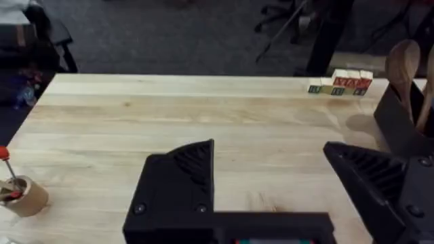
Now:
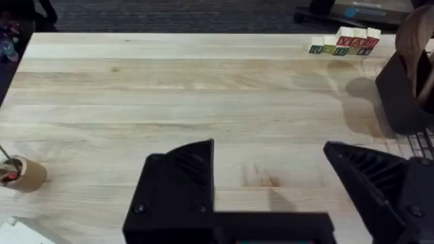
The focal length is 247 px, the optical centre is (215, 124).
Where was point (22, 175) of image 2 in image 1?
[25, 194]
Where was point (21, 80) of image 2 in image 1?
[39, 112]
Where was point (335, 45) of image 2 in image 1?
[332, 85]
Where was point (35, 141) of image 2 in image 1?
[42, 166]
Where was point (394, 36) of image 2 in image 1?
[385, 79]
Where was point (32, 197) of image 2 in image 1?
[29, 221]
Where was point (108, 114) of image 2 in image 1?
[116, 143]
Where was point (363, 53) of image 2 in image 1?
[359, 93]
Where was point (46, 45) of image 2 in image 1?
[65, 84]
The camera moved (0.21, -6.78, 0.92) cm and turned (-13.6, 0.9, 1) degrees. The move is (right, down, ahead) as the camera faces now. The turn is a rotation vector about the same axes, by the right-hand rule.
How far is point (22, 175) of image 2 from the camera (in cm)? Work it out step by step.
In image 1: (25, 194)
Lens distortion: small
Without the rotation = (25, 194) rotated by (13.6, -0.9, -1) degrees = (27, 137)
Disparity in y = 137 - 175 = -38 px
Pixels from centre = 137 - 124 = 13 px
Depth = (focal length · move down - pixels from centre · move ahead) / disparity = (247 · (-6.78) - 13 · 0.92) / (-38) = (-1674.66 - 11.96) / (-38) = -1686.62 / (-38) = 44.4 cm
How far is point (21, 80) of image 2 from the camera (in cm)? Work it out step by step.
In image 1: (39, 112)
Lens distortion: small
Without the rotation = (39, 112) rotated by (13.6, -0.9, -1) degrees = (25, 54)
Disparity in y = 54 - 80 = -26 px
Pixels from centre = 54 - 124 = -70 px
Depth = (focal length · move down - pixels from centre · move ahead) / disparity = (247 · (-6.78) - (-70) · 0.92) / (-26) = (-1674.66 - (-64.4)) / (-26) = -1610.26 / (-26) = 61.9 cm
